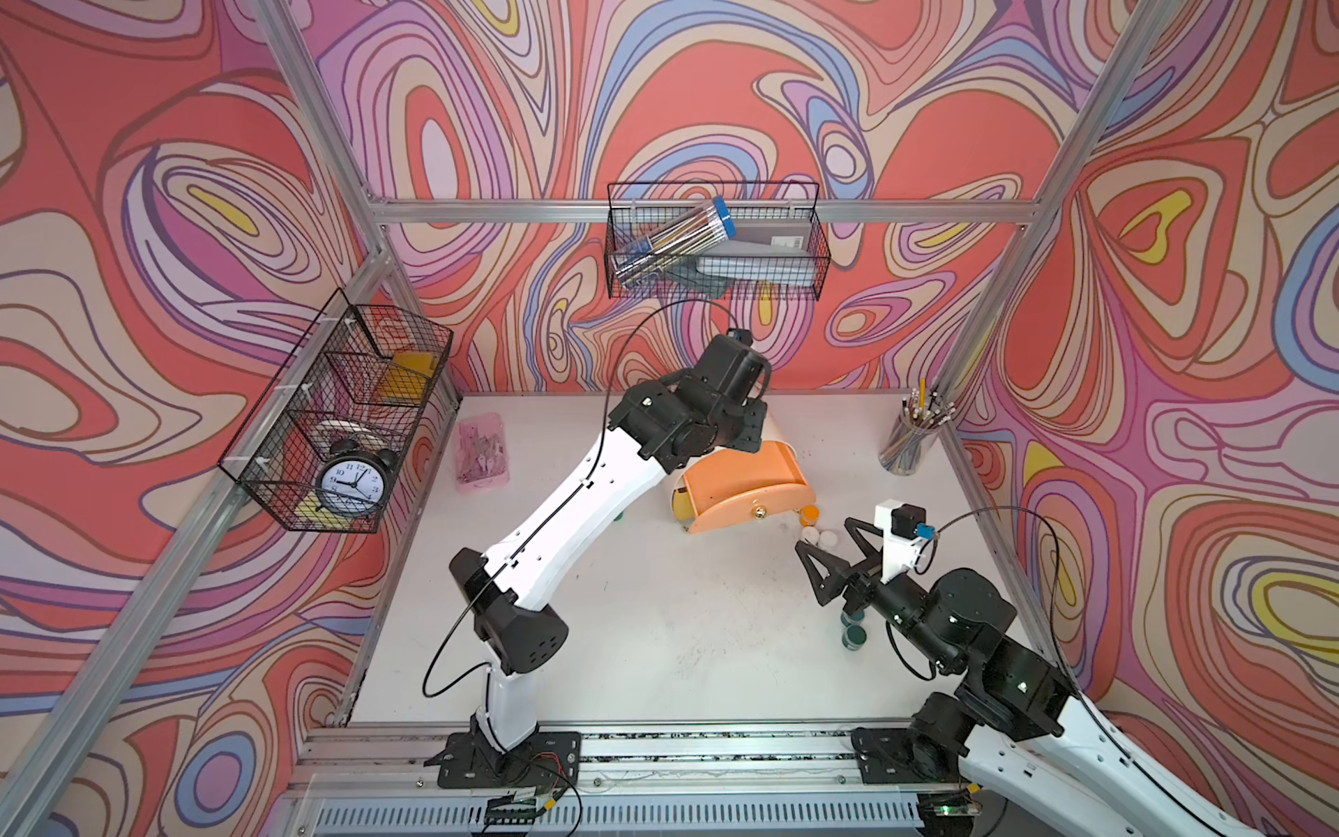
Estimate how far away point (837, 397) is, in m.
1.248
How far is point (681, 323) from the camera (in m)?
1.125
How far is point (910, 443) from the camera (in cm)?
101.3
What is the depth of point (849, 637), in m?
0.836
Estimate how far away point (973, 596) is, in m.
0.506
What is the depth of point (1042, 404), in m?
0.922
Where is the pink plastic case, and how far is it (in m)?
(480, 455), 1.091 m
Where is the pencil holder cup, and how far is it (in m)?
(923, 413), 0.968 m
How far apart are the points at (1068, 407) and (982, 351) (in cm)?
28.7
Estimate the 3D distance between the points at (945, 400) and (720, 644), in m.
0.846
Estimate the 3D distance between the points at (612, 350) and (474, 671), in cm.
80.5
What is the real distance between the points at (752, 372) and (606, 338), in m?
0.685
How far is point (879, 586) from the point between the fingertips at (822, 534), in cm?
10.6
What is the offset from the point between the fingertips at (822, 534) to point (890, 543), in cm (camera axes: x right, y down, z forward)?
4.7, -0.9, -10.5
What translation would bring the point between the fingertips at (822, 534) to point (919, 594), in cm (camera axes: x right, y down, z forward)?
8.3, 5.1, -10.1
